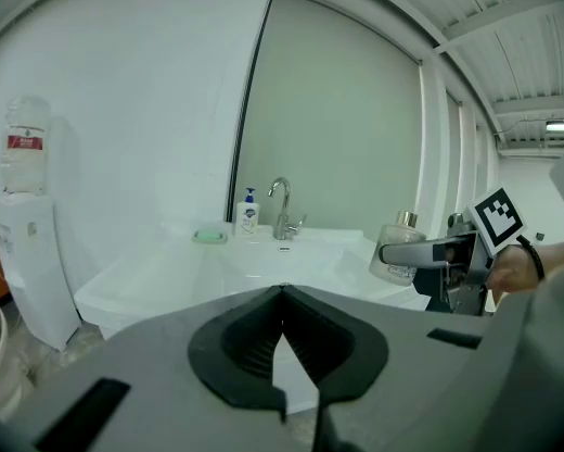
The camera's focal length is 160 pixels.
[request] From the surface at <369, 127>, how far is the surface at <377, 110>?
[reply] Estimated: 19.5 cm.
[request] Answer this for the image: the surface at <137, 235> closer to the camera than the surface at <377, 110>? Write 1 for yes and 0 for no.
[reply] 1
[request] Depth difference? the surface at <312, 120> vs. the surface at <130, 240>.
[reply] That's about 23.4 cm.
